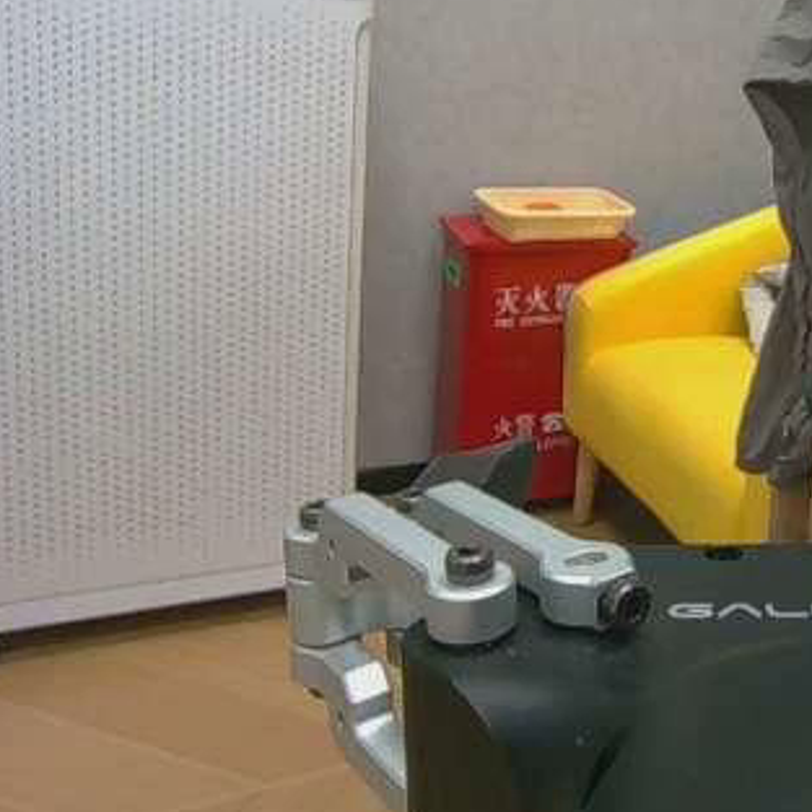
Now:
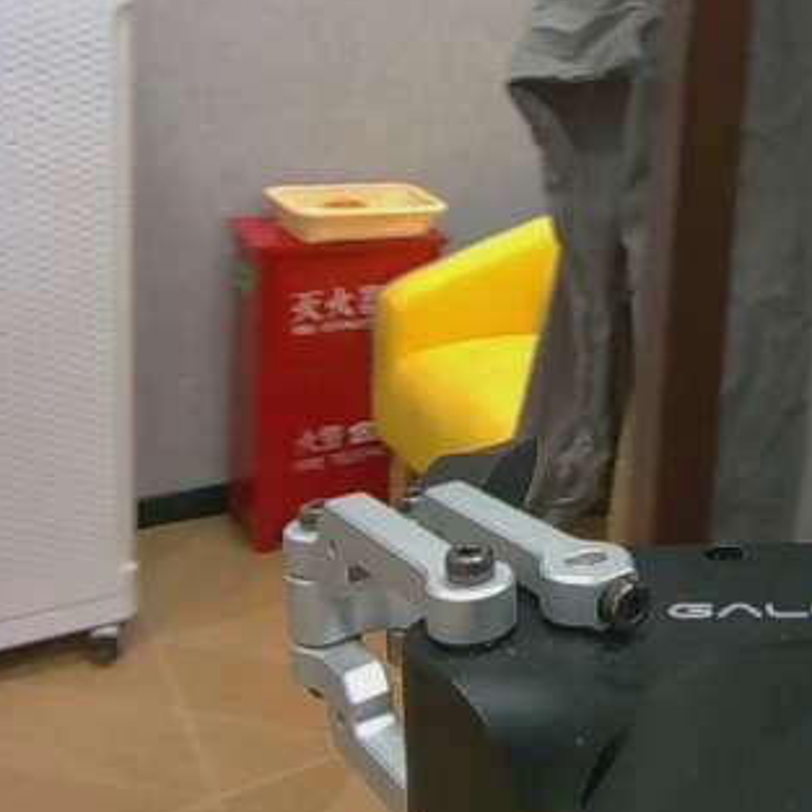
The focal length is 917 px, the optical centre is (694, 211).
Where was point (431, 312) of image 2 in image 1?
[620, 311]
